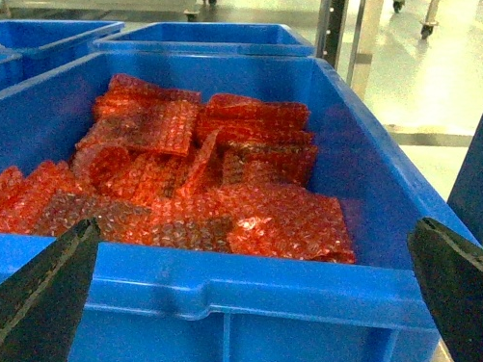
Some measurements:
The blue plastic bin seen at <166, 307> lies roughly 2.5 inches from the fingertips.
